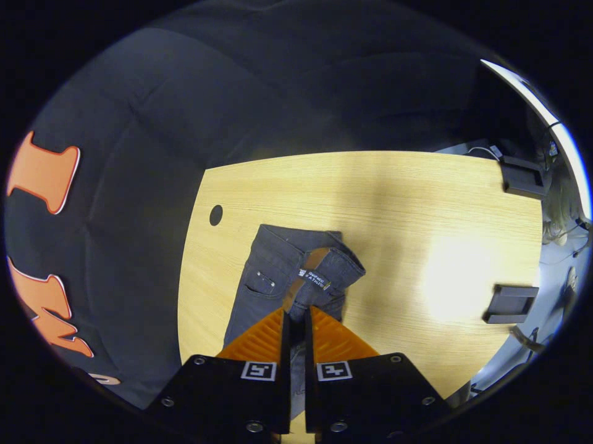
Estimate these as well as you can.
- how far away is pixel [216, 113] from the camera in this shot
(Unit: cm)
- Close to 51.2 centimeters.
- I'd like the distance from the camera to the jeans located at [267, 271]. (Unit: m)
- The depth is 0.322 meters.
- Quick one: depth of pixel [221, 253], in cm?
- 41.2 centimeters or so.
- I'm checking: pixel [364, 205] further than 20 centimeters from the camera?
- yes
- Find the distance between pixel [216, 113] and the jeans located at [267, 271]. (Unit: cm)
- Around 56.8 centimeters.
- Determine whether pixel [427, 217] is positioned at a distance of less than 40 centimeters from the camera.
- yes
